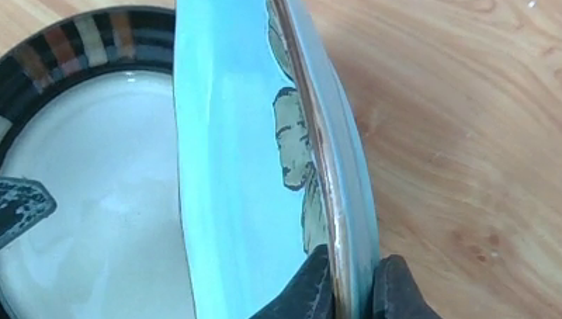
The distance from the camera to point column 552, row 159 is 29 cm.
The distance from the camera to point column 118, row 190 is 35 cm.
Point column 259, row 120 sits 22 cm from the camera.
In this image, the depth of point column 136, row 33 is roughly 35 cm.
